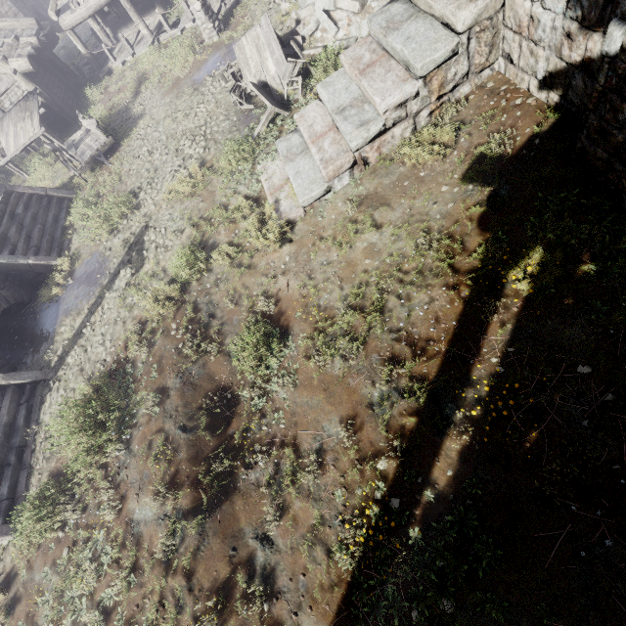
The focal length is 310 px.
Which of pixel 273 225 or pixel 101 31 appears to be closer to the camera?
pixel 273 225

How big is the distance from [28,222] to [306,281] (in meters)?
11.4

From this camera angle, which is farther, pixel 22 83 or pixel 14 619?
pixel 22 83

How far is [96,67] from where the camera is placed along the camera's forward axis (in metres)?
17.7

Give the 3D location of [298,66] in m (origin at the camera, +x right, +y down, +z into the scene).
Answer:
(-0.38, -6.70, 8.49)

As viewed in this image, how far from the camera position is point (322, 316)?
630 centimetres

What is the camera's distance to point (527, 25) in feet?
15.4

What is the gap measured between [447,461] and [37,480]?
29.4ft

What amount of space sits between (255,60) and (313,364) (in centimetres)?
959

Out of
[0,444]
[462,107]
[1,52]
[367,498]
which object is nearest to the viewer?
[367,498]

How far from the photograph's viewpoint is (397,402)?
16.2ft

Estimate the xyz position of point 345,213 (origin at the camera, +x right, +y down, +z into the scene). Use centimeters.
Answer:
(68, -206, 650)

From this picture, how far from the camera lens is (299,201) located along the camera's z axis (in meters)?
6.96

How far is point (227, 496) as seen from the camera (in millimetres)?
5574

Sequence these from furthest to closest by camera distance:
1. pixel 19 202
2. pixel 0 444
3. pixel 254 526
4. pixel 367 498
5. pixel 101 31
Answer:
1. pixel 101 31
2. pixel 19 202
3. pixel 0 444
4. pixel 254 526
5. pixel 367 498

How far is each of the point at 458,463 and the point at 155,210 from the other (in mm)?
10289

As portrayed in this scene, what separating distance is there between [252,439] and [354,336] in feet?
9.08

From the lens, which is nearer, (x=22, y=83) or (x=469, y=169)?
(x=469, y=169)

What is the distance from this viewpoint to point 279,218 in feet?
24.1

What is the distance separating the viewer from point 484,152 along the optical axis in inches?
209

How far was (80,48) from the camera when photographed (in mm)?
16938

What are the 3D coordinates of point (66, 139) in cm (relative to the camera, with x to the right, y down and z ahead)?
(-1265, -889, 1603)

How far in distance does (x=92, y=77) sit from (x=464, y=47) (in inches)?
871
